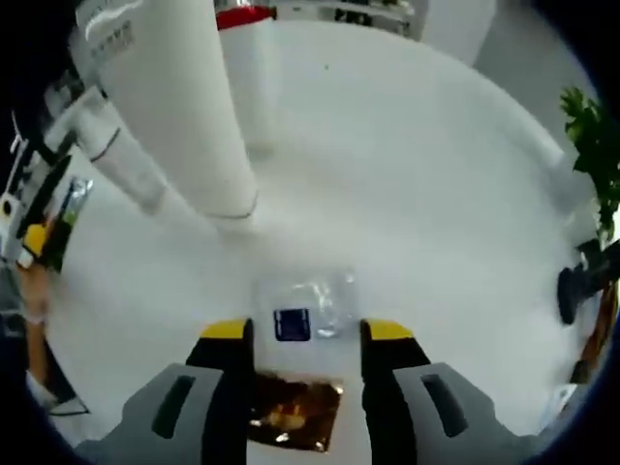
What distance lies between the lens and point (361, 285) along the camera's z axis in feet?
0.46

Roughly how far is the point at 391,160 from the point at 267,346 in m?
0.19

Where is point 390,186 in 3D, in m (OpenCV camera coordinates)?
(0.074, -0.040, 0.171)

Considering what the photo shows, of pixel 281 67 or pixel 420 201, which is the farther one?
pixel 281 67

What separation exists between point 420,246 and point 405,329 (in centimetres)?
8.6

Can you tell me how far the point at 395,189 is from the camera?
170 millimetres

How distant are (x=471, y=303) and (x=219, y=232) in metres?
0.22

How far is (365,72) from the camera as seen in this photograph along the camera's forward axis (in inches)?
10.36

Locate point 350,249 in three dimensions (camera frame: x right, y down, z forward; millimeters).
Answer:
(31, 13, 149)

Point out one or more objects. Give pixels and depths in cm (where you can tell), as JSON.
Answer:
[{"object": "clear sachet", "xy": [305, 310]}, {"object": "gold sachet", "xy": [291, 413]}, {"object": "red-capped bottle", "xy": [247, 68], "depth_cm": 9.5}, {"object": "white table", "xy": [436, 193], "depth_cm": 17.0}, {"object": "tall white tube", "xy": [180, 108], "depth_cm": 4.8}]

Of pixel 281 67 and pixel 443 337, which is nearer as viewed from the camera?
pixel 443 337

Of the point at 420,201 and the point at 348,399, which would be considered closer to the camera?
the point at 348,399

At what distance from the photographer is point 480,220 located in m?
0.16

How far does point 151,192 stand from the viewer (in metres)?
0.15

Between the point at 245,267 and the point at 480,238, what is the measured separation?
0.22 metres

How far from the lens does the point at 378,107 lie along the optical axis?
21.9cm

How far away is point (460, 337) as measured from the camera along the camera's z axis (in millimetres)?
120

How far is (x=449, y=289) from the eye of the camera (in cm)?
13.6
